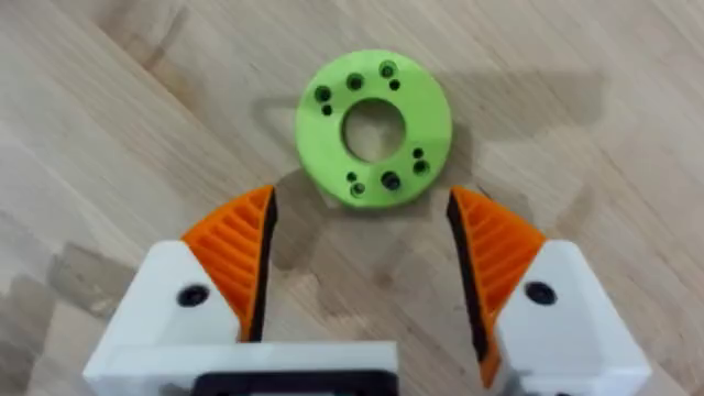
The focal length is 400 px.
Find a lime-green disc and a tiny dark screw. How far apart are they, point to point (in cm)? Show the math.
Lime-green disc: at (367, 75), depth ≈ 22.0 cm
Tiny dark screw: at (191, 297), depth ≈ 15.3 cm
Gap across the image ≈ 12.5 cm
Depth gap = 22.0 − 15.3 = 6.7 cm
Total distance = √(gap across the image² + depth gap²) = √(12.5² + 6.7²) = 14.2 cm
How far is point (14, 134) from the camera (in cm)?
25.4
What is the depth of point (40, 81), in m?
0.249
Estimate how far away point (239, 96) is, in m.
0.245
